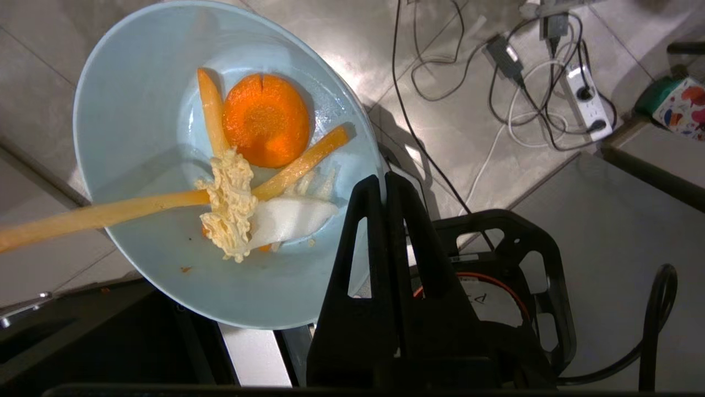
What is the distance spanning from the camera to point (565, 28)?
0.92 m

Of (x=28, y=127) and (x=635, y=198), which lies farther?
(x=28, y=127)

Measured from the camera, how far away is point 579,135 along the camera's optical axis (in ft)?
3.43

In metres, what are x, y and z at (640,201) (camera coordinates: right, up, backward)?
(0.648, -0.002, -0.792)

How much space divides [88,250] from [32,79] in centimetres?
61.7

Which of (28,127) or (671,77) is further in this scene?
(28,127)

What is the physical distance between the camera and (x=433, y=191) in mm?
1169

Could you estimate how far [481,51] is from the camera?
993 millimetres

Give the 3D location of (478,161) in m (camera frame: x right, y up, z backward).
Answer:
(0.391, 0.122, -1.116)

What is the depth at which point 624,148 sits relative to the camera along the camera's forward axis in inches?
37.67

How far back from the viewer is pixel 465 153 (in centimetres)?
111.2

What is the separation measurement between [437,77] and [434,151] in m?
0.22

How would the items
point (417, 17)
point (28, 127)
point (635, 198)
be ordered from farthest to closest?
point (28, 127) → point (417, 17) → point (635, 198)

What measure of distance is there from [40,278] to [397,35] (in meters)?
1.29

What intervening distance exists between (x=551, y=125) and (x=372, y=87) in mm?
550

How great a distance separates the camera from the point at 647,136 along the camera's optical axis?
0.93 meters

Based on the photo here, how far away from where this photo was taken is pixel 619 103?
3.288ft
